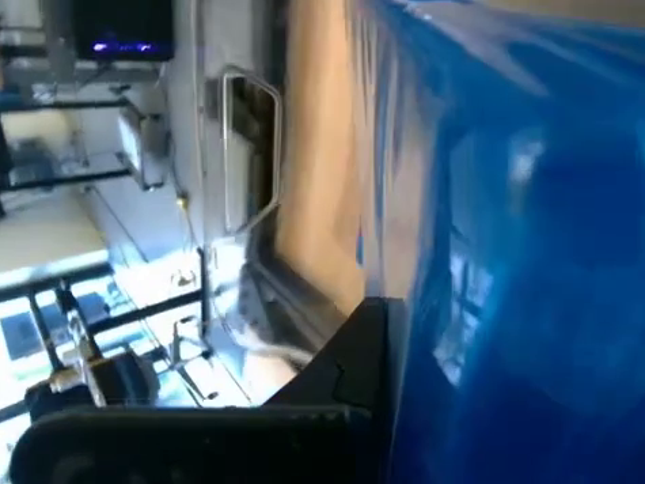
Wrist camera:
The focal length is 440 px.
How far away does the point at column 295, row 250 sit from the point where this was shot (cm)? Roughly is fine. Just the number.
36
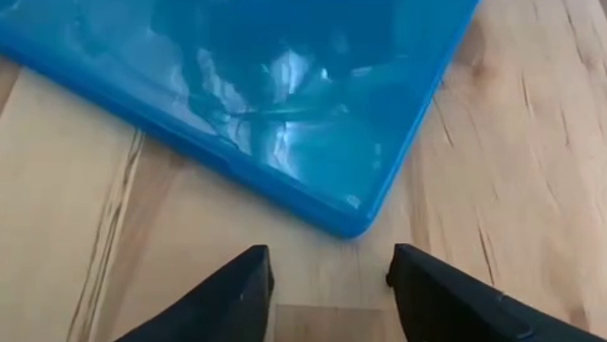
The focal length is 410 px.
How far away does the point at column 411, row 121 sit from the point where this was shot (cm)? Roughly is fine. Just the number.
13
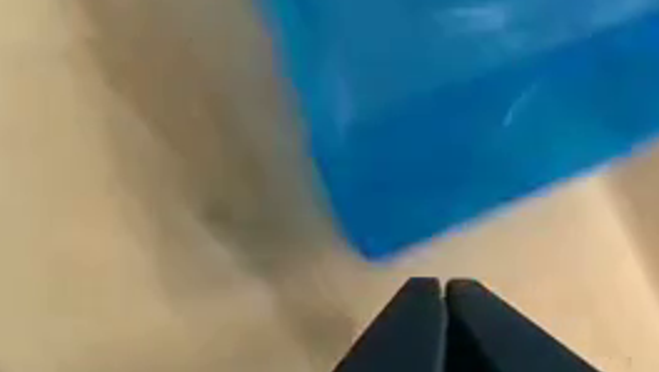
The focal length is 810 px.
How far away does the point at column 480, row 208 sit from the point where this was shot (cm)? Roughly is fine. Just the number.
12
